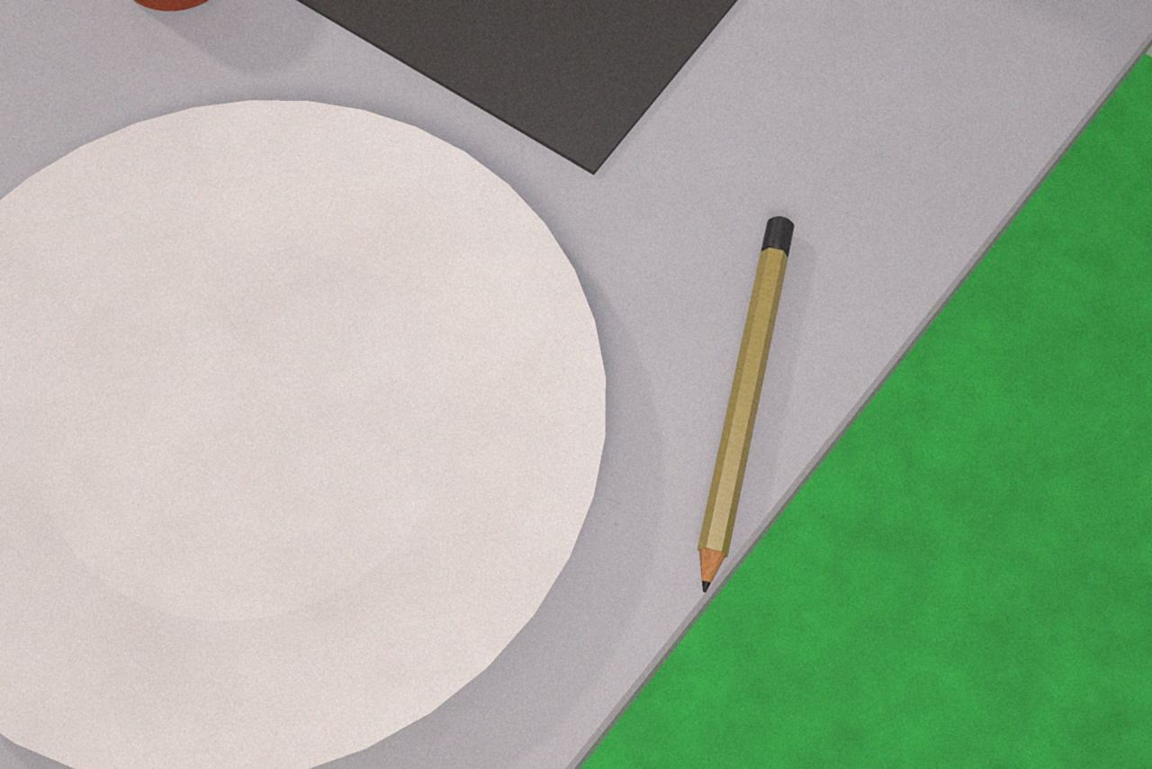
- Tell me the distance from the viewpoint to the pencil at pixel (744, 399). Tell me briefly.
- Maybe 17.1in.
- Give me the range from the camera to the spot at (100, 393). Answer in a sentence.
- The camera is 17.4in from the spot at (100, 393).
- distance camera the plate at pixel (276, 436)
Answer in a sentence.
- It's roughly 17.1in from the lens.
- What is the depth value of the spot at (476, 346)? Tell me briefly.
- Depth: 17.5in.
